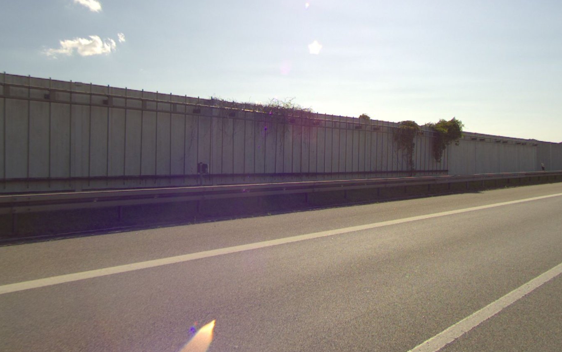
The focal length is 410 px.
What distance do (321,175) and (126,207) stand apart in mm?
8009

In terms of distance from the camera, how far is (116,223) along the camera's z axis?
8392 mm

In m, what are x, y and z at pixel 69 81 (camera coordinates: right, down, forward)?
(-4.99, -2.14, 9.28)

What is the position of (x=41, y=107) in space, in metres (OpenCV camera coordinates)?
(-5.46, -1.50, 8.92)

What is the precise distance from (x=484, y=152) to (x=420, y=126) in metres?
8.61

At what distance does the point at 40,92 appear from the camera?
351 inches

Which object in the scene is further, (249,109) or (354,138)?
(354,138)

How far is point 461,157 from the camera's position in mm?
24568

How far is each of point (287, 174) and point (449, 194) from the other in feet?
25.4

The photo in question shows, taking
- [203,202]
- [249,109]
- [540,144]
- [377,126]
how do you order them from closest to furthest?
[203,202]
[249,109]
[377,126]
[540,144]

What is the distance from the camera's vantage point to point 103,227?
26.5 feet

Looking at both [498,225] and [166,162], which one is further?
[166,162]

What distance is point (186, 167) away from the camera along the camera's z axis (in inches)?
458

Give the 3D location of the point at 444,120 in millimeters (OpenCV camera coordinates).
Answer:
(8954, -2942, 23213)

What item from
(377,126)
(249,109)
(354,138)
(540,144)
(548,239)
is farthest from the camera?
(540,144)

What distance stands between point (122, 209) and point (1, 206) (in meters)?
2.33

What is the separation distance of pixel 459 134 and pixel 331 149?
10385mm

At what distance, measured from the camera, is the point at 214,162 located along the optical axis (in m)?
12.3

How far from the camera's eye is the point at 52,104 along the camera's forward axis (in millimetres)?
9074

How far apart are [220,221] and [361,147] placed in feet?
32.1

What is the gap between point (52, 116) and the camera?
29.9 feet

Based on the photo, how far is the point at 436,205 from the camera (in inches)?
539

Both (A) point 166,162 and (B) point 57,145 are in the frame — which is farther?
(A) point 166,162
